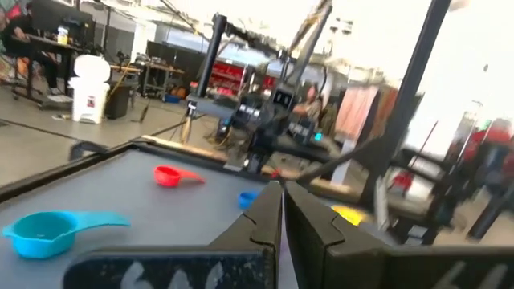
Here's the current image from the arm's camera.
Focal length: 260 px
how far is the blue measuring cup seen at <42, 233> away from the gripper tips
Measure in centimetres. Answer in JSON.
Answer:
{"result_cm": 36.6}
